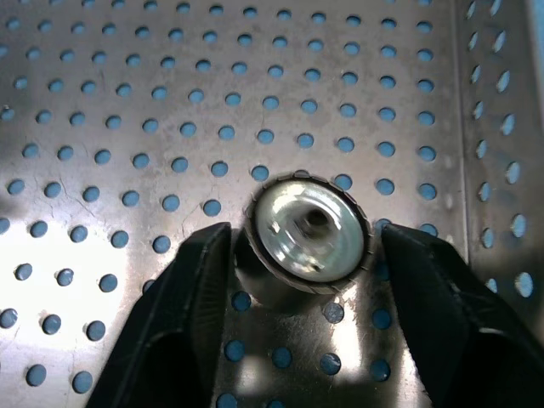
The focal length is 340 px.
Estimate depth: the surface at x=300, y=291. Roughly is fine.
9 centimeters
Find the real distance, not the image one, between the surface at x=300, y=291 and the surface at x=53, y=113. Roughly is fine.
12 centimeters
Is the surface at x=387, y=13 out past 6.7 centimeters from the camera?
yes
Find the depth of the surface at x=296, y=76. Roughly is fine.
14 centimeters
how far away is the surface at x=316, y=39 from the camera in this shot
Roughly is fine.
14 centimeters
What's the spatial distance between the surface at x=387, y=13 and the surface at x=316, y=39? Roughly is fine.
4 centimeters
